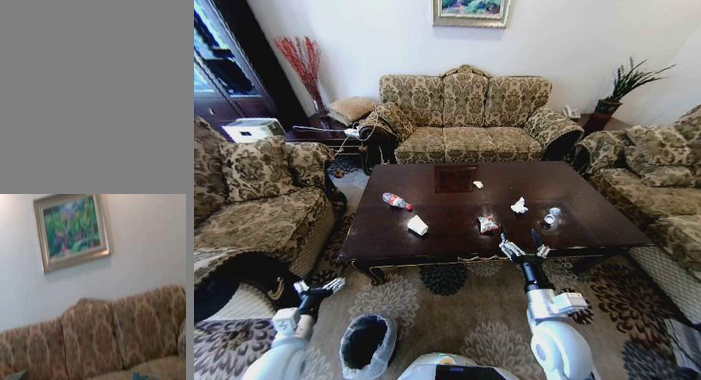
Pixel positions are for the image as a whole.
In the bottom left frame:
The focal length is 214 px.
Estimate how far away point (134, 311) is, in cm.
213.8
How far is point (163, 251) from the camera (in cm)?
245.5
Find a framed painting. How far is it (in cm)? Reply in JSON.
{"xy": [74, 226], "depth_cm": 250.3}
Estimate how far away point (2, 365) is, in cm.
197.0
